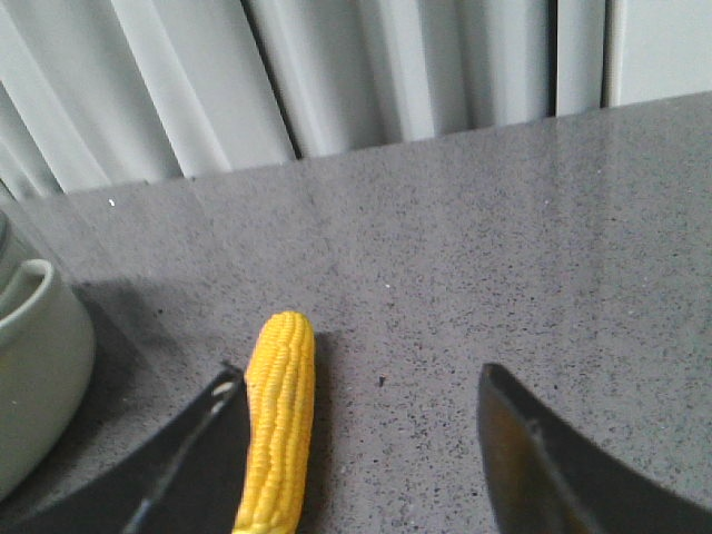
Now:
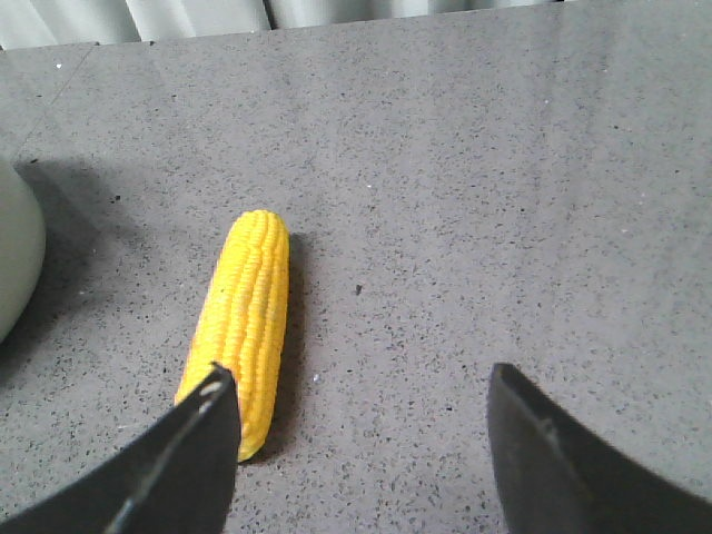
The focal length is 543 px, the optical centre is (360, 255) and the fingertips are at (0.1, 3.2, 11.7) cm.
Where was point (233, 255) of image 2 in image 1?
[263, 353]
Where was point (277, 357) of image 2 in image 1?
[305, 449]
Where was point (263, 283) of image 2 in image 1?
[290, 377]
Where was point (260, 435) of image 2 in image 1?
[290, 525]
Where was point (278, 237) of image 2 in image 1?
[304, 335]
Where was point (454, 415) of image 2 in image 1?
[479, 500]
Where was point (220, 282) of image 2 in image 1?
[252, 378]
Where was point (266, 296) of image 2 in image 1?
[294, 389]
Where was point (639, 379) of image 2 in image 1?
[659, 455]
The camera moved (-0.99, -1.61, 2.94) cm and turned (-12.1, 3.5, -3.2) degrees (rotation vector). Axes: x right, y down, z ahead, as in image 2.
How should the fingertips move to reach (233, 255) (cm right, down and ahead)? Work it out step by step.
Same point in image 1: (263, 353)
Lens distortion: small
Corrected for the turn = (263, 353) rotated by (12.1, -3.5, 3.2) degrees = (228, 231)
Disparity in y = 231 − 255 = -24 px
Pixels from centre = 231 − 255 = -24 px
Depth = (focal length × move down − pixels from centre × move ahead) ÷ disparity = (543 × (-1.61) − (-24) × 2.94) ÷ (-24) = (-874.23 − (-70.56)) ÷ (-24) = -803.67 ÷ (-24) = 33.5 cm
Right of the camera = (x − centre x) × depth ÷ focal length = (233 − 360) × 33.5 ÷ 543 = -7.8 cm
Down from the camera = (y − centre y) × depth ÷ focal length = (255 − 255) × 33.5 ÷ 543 = 0.0 cm
Offset = (right, down, depth) − fingertips = (-7.8, 0.0, 33.5) − (0.1, 3.2, 11.7) = (-7.9, -3.2, 21.8) cm
Between the fingers? no
